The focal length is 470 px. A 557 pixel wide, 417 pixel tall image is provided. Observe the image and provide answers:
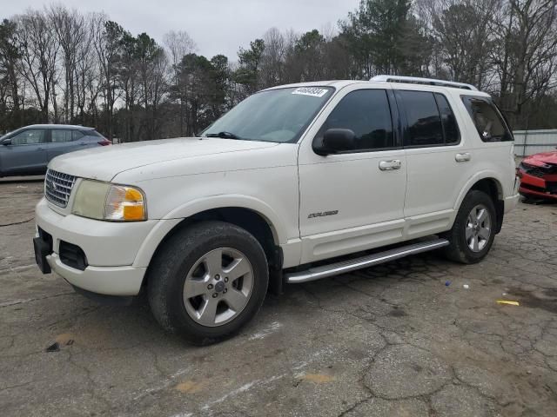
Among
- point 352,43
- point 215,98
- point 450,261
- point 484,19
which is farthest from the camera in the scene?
point 215,98

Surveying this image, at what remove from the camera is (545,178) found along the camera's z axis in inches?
353

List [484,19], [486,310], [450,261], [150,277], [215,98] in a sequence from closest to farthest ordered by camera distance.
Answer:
[150,277] → [486,310] → [450,261] → [484,19] → [215,98]

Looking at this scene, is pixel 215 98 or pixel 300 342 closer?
pixel 300 342

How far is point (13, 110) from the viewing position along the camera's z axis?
1599 inches

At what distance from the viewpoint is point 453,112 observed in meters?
4.78

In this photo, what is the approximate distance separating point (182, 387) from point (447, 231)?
3.31 m

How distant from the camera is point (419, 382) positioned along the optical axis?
2.73 metres

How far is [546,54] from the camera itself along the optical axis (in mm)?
31922

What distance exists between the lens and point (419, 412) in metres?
2.46

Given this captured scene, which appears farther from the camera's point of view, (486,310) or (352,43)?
(352,43)

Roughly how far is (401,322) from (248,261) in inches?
51.5

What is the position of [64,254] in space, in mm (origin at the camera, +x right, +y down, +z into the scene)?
(-1392, 298, 3039)

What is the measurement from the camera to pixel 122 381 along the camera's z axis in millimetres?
2756

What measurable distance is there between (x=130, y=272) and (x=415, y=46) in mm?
36443

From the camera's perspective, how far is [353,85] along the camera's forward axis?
400 cm

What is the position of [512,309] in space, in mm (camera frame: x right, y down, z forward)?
(1926, 836, 3844)

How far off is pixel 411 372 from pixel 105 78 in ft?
168

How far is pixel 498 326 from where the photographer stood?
352cm

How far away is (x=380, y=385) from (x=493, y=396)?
61cm

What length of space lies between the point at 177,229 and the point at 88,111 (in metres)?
49.3

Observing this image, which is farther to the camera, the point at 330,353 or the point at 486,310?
the point at 486,310

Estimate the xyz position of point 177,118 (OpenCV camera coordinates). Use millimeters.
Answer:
(-11452, -10262, 53125)
